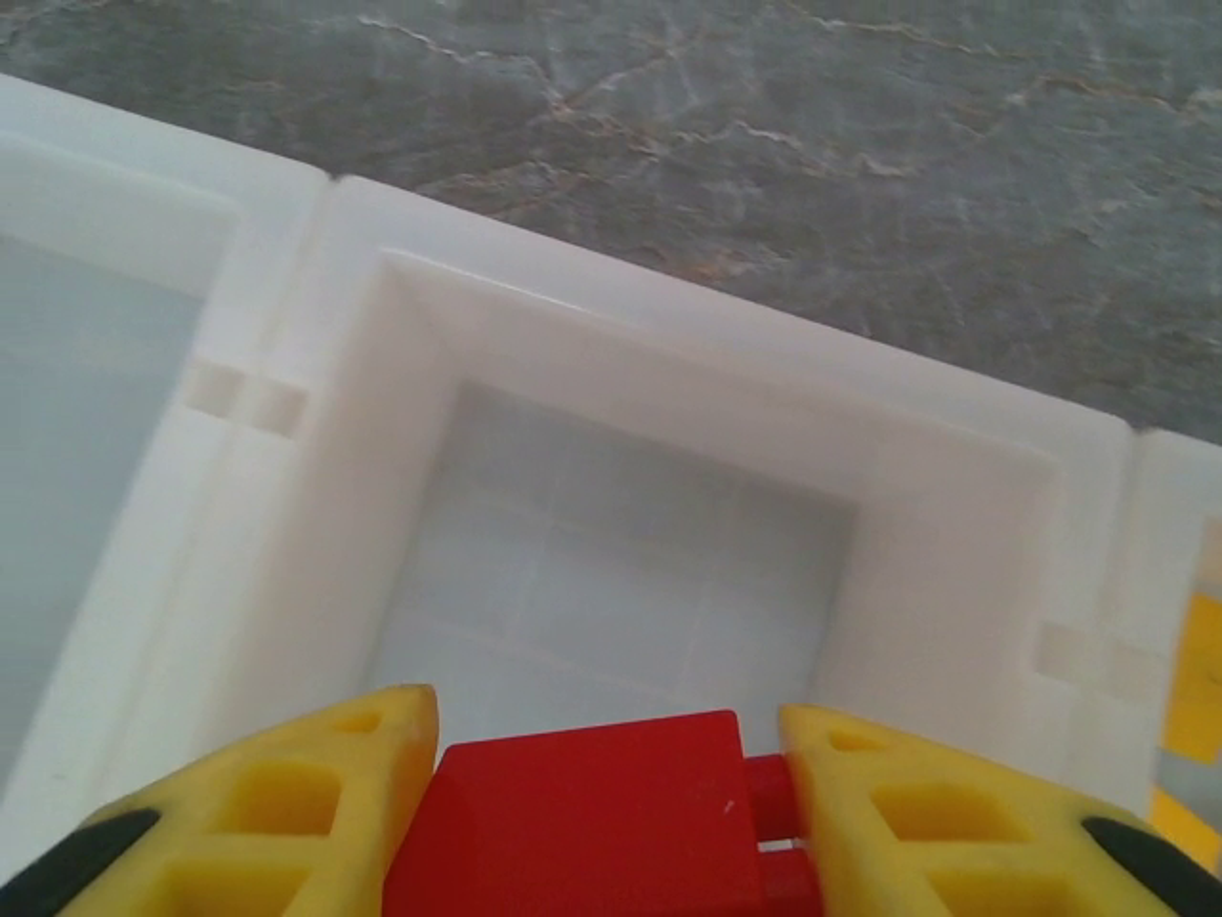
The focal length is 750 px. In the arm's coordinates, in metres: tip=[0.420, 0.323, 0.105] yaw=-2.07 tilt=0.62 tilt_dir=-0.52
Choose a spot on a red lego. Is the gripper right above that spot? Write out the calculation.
Red lego: at (583, 831)
Going straight down, the gripper lands at: (621, 733)
Offset right in the picture: about -0.004 m
Offset up in the picture: about -0.005 m
Picture right, in the arm's axes = (cos(yaw), sin(yaw)) = (cos(-2.07), sin(-2.07)) = (-0.479, -0.878)
Picture up, in the arm's axes = (-sin(yaw), cos(yaw)) = (0.878, -0.479)
Move = offset right * picture right + offset up * picture up = -0.004 * (-0.479, -0.878) + (-0.005) * (0.878, -0.479) = (-0.002, 0.006) m
Target = tip + move = (0.420, 0.323) + (-0.002, 0.006) = (0.418, 0.329) m
Distance to move = sqrt((-0.002)^2 + 0.006^2) = 0.006 m
Lined up (within 0.02 m)? 0.006 < 0.02, so yes
